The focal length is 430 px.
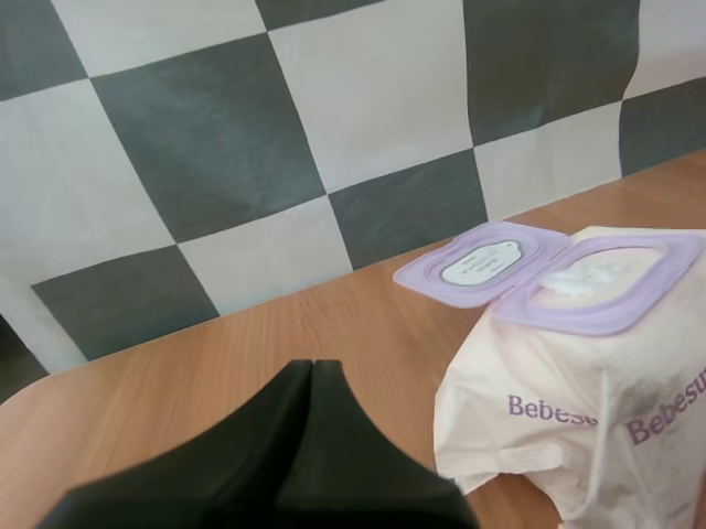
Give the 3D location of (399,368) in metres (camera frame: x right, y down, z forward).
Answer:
(0.029, 0.077, 0.315)

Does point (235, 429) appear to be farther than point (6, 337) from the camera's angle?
No

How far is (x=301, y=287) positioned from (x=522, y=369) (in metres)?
0.295

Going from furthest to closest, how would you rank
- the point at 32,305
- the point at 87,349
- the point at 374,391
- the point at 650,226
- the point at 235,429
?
the point at 87,349
the point at 32,305
the point at 650,226
the point at 374,391
the point at 235,429

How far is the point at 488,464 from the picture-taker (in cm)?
19.4

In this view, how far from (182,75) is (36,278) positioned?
0.818ft

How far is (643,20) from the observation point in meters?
0.369

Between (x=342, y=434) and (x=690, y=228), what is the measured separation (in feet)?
1.319

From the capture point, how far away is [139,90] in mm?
355

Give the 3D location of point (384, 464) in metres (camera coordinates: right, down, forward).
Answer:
(0.003, 0.029, 0.061)

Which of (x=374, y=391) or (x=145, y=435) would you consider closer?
(x=374, y=391)

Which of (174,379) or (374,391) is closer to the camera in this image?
(374,391)

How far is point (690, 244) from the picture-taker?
0.727ft

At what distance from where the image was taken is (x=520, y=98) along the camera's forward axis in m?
0.402

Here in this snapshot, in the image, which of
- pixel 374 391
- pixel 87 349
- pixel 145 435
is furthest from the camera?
pixel 87 349

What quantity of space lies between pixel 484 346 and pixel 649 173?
0.369 meters

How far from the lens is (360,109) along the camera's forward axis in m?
0.388

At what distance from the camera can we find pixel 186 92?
36.2 cm

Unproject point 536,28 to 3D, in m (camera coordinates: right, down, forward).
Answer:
(0.147, -0.198, 0.356)

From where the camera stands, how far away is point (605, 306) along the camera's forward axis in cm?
19.0

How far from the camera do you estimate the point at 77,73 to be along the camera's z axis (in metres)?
0.341

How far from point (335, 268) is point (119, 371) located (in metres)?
0.238

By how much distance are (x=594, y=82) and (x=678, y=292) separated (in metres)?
0.292
